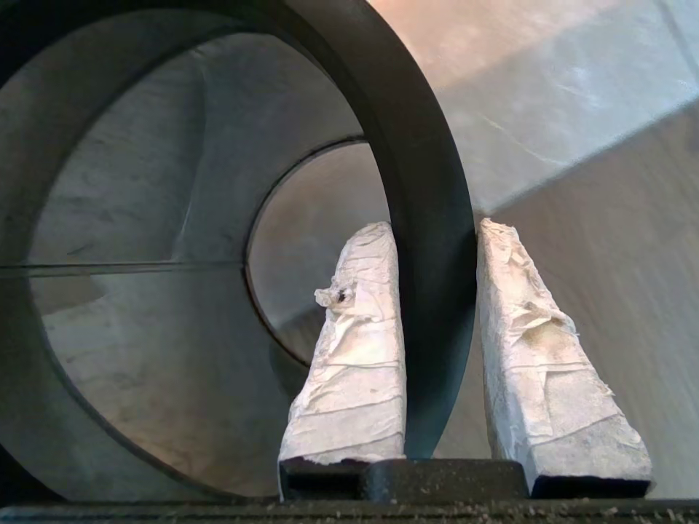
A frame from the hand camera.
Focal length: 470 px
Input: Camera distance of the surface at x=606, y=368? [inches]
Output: ~21.1 in
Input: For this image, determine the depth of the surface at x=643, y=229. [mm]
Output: ~544 mm
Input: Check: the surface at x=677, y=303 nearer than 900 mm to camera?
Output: yes
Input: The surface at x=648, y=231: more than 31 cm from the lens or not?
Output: yes
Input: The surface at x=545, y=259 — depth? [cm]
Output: ~53.7 cm
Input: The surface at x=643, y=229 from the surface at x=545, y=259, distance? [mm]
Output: ~134 mm
